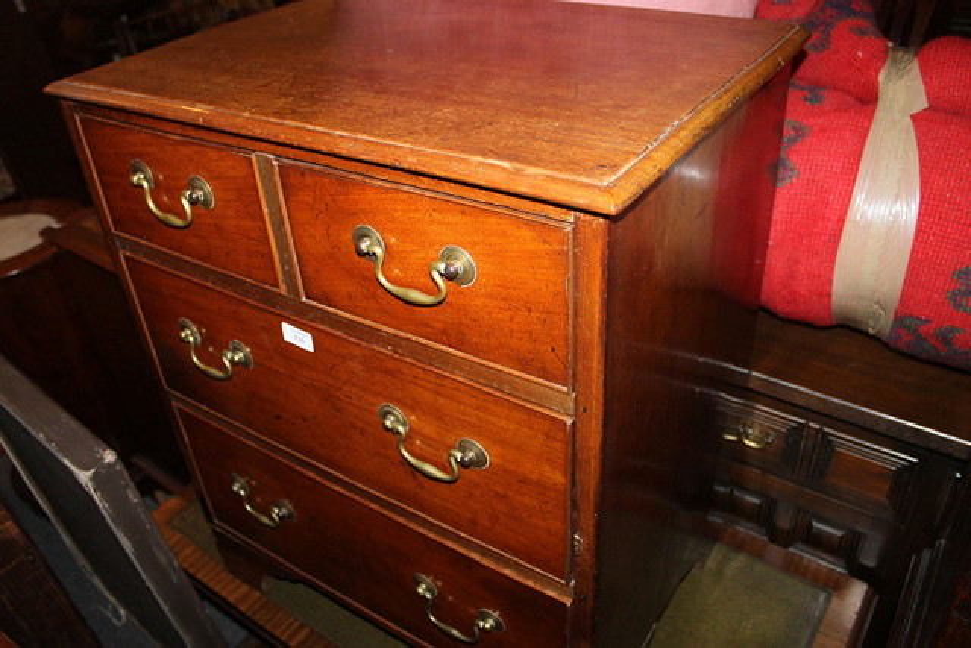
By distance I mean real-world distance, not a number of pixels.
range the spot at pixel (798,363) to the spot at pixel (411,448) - 0.6m
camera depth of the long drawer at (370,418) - 1.3m
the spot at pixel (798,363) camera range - 1.5m
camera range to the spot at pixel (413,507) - 1.4m
